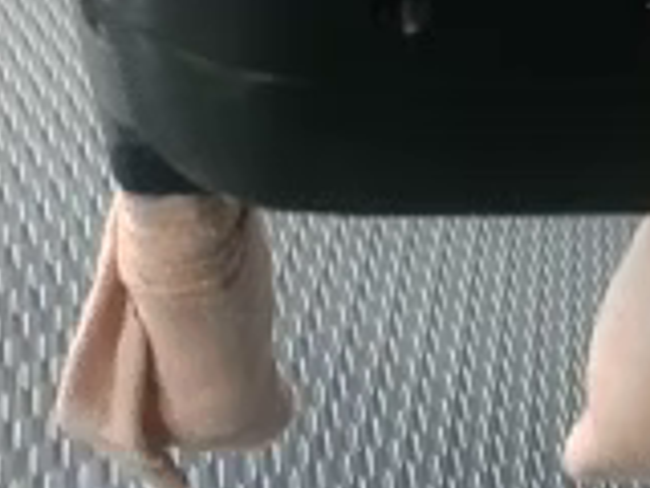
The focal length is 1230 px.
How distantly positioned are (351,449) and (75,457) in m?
0.123

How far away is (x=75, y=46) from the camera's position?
72.9 centimetres

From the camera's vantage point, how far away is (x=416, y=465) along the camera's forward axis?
54.6 centimetres

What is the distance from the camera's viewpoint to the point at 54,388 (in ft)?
1.680

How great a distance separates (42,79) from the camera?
27.20 inches

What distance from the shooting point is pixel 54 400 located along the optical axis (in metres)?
0.507

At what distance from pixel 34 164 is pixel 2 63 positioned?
90mm

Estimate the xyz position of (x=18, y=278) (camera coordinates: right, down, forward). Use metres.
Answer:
(-0.137, 0.016, 0.557)

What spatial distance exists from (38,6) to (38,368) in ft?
1.005

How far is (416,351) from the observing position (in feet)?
2.009

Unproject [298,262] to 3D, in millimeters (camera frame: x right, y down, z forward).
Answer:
(-14, 10, 637)

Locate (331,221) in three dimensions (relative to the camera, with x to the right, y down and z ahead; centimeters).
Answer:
(0.3, -1.2, 67.5)

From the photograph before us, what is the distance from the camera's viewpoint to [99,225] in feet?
1.989

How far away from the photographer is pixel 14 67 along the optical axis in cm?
69.1

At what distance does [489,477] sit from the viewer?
0.556m
